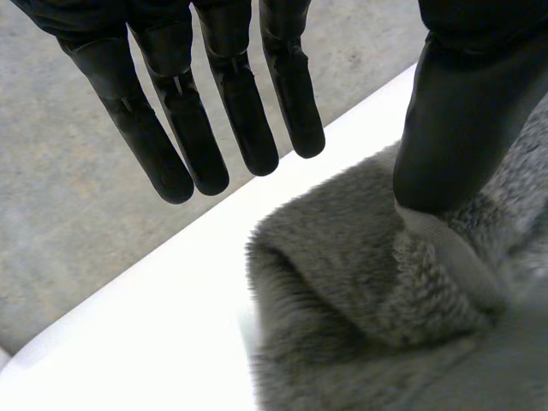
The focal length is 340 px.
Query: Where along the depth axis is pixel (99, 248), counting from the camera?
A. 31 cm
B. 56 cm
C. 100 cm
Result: B
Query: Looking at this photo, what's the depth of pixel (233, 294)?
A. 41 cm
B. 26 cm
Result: B
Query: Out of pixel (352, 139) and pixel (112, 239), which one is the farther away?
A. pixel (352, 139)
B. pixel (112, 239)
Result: B
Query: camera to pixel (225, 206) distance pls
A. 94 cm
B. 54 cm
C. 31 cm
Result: B
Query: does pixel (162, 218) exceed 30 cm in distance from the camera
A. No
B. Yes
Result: B
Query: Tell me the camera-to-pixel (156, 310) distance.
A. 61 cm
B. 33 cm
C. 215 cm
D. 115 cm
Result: B
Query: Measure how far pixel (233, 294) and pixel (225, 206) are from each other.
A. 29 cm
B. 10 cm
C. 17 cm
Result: A
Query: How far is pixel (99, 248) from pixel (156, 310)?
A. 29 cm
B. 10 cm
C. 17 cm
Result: A
